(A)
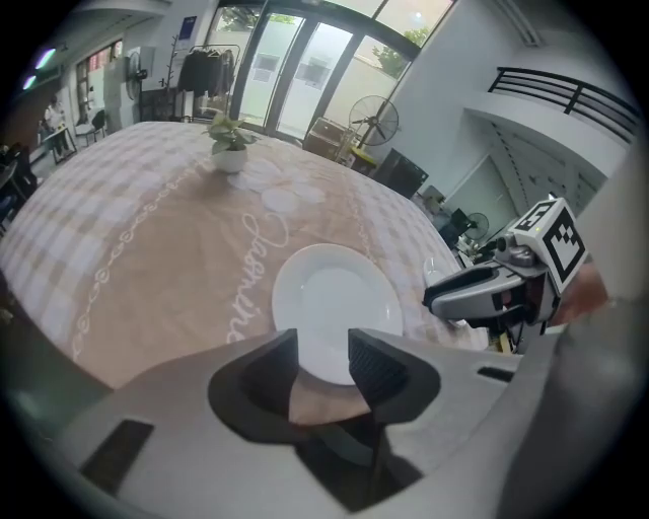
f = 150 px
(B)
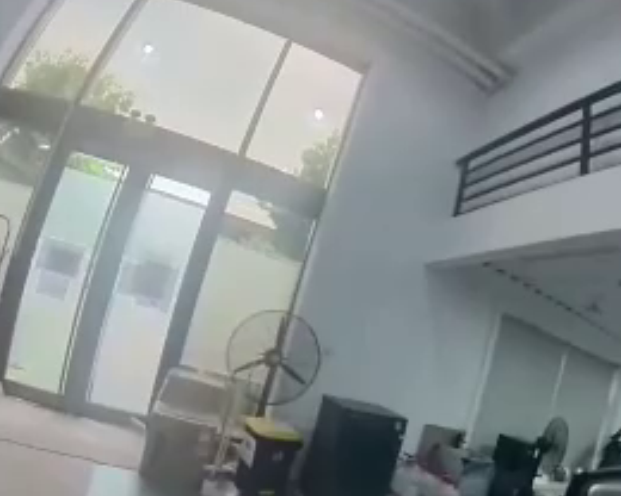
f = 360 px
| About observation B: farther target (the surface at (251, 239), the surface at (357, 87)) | surface at (357, 87) |
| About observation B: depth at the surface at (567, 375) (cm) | 413.7 |
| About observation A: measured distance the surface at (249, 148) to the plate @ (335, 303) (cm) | 39.4 |
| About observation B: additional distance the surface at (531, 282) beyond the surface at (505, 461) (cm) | 63.9 |
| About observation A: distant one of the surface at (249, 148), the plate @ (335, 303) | surface at (249, 148) |
